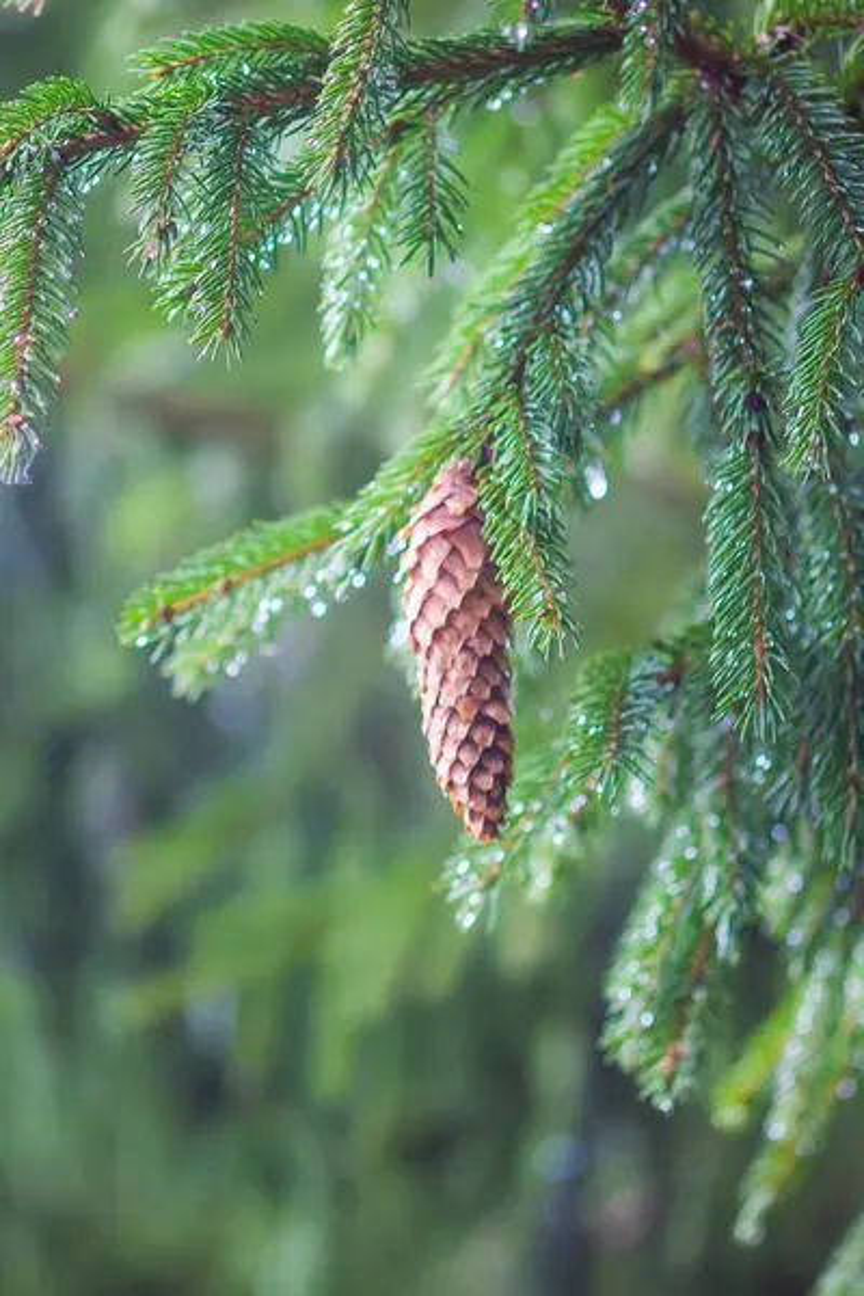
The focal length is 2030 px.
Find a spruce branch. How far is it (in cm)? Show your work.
Location: (744, 426)
Edges: (711, 83), (757, 731)
Span in pixels = √((757 - 711)² + (731 - 83)²) = 650 px
Real span ≈ 20.8 cm
Depth = focal length · real span / span in pixels = 2030 · 20.8 / 650 = 65.0 cm
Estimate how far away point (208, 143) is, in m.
0.640
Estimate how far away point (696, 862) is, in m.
0.769
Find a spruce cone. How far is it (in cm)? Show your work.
Location: (459, 649)
Edges: (441, 471), (480, 839)
Span in pixels = √((480 - 441)² + (839 - 471)²) = 370 px
Real span ≈ 11.8 cm
Depth = focal length · real span / span in pixels = 2030 · 11.8 / 370 = 64.7 cm
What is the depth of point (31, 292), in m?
0.632
